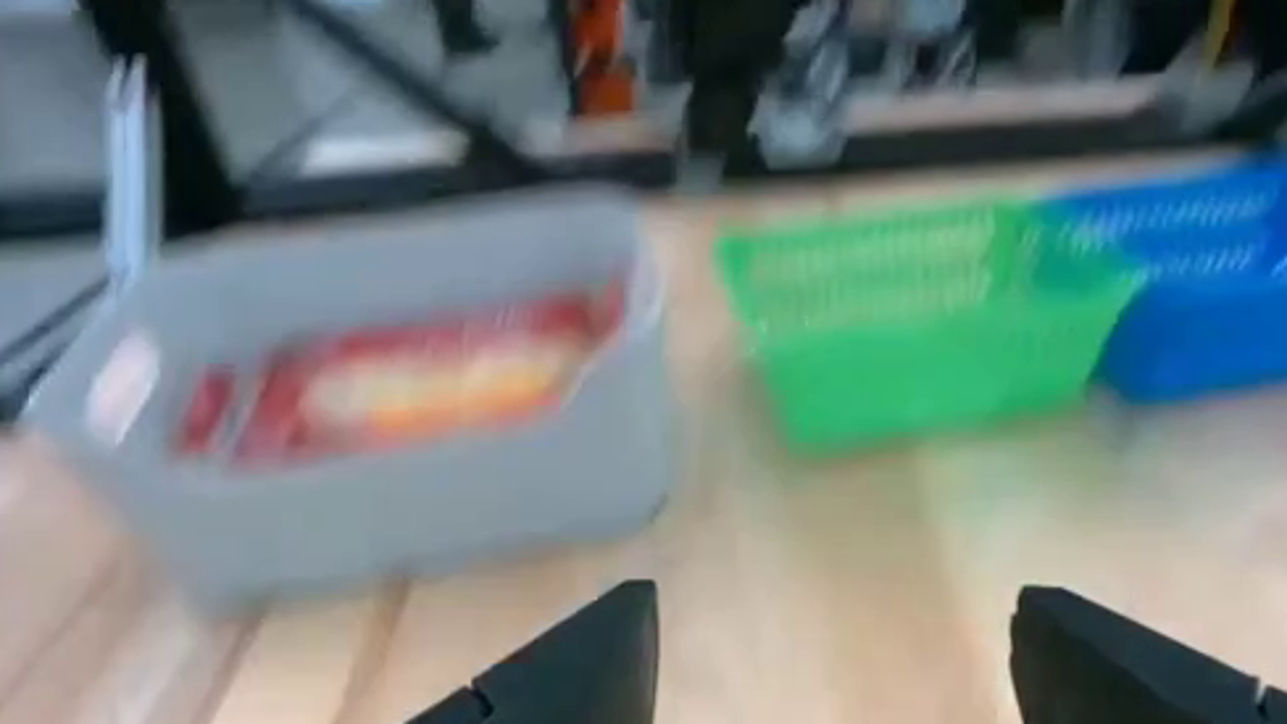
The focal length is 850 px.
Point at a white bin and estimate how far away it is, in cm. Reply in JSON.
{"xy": [343, 519], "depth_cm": 27.7}
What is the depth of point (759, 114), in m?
0.593
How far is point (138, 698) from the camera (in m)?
0.264
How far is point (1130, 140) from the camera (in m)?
0.591
